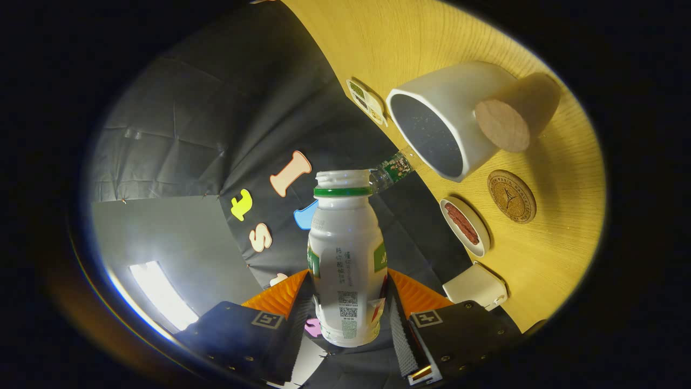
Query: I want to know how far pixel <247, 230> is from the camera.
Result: 42.6 in
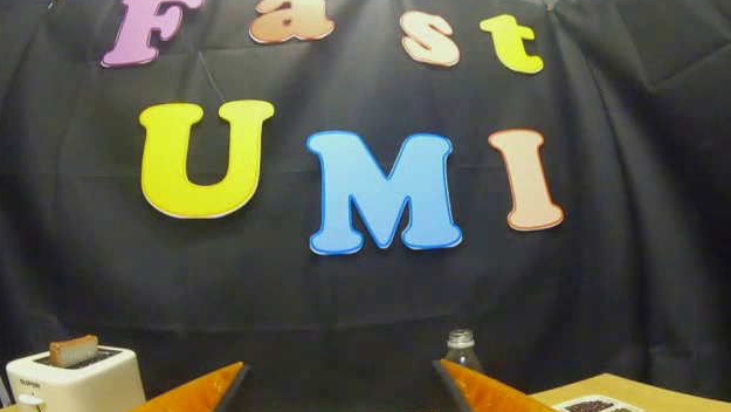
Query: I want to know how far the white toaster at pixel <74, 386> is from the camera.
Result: 11.2 in
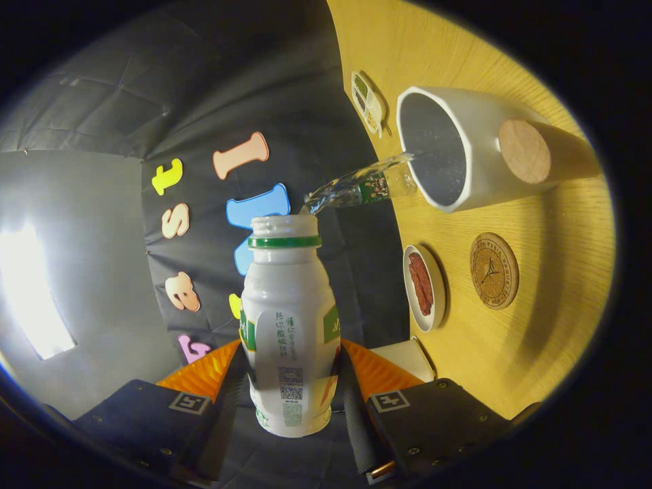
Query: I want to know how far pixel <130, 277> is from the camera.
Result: 43.0 in
